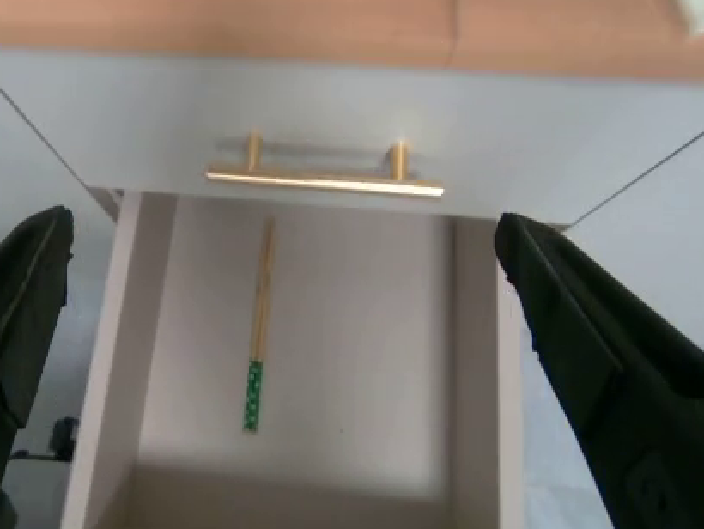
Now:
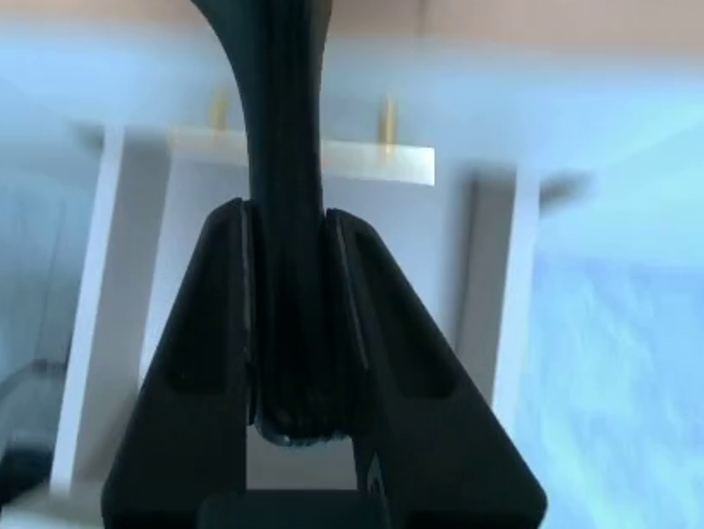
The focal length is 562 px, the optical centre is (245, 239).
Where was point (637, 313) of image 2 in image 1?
hidden
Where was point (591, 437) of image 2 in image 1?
[588, 515]
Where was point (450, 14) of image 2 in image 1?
[475, 24]
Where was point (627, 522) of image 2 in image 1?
out of view
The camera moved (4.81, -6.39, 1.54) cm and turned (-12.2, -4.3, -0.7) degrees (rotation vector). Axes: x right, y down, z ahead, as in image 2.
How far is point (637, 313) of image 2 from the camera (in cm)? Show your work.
Same point in image 1: hidden, so can't triangulate
Estimated depth ≈ 87.0 cm
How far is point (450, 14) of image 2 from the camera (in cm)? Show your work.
Same point in image 1: (475, 24)
Lens distortion: small
With the camera's turn undone = (475, 24) rotated by (12.2, 4.3, 0.7) degrees = (561, -136)
Shift in y = -136 - 14 = -150 px
Pixels from centre = -136 - 239 = -375 px
Depth = (focal length * move down - pixels from centre * move ahead) / shift = (562 * (-6.39) - (-375) * 1.54) / (-150) = (-3591.18 - (-577.5)) / (-150) = -3013.68 / (-150) = 20.1 cm
